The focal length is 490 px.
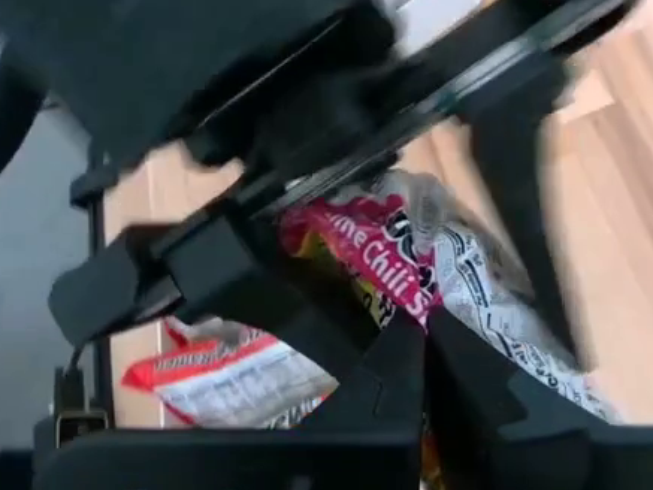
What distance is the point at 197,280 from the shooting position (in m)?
0.126

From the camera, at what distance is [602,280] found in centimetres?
30.2

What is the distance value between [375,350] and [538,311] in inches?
2.57

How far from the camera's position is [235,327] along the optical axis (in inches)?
11.88

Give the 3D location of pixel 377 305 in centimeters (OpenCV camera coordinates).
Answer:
(1.4, 1.6, 13.1)

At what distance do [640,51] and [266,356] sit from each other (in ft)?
1.124

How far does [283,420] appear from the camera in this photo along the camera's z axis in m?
0.273

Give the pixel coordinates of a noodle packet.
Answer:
(420, 275)

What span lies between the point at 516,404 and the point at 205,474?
0.137ft

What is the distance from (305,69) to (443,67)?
35 mm

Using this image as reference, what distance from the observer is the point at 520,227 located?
4.68 inches

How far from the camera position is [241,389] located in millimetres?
287

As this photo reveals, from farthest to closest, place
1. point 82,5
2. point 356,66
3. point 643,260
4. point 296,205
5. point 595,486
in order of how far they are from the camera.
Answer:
point 643,260 → point 296,205 → point 356,66 → point 82,5 → point 595,486

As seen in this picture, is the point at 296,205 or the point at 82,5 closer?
the point at 82,5

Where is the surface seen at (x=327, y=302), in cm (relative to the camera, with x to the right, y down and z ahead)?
(0.1, 1.6, 13.4)

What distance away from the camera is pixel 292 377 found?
283 millimetres

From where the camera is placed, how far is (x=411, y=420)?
0.196 feet

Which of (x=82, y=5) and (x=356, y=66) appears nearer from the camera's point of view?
(x=82, y=5)
